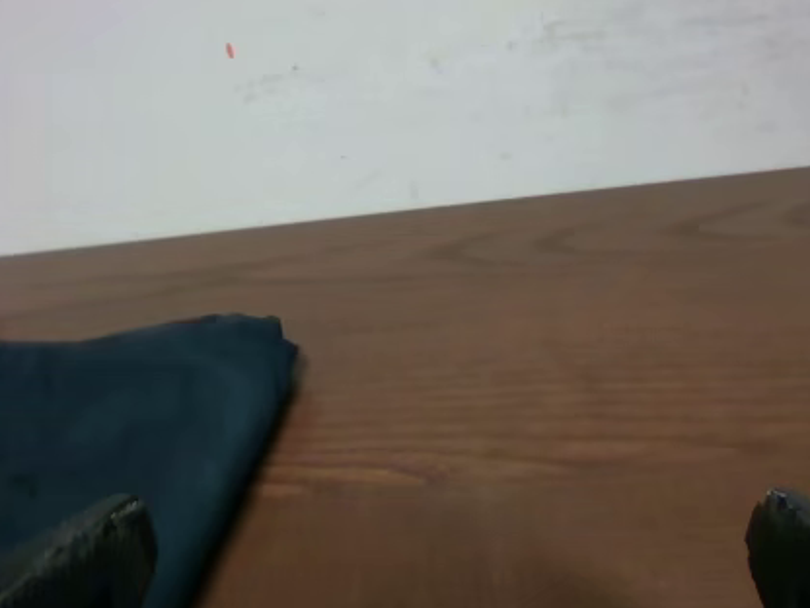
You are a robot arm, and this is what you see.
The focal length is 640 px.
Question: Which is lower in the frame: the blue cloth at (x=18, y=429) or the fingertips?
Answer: the fingertips

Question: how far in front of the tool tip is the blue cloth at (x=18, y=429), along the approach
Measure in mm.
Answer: approximately 206 millimeters

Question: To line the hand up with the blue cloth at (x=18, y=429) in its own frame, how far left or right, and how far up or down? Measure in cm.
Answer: left by 23.9 centimeters, down by 14.2 centimeters

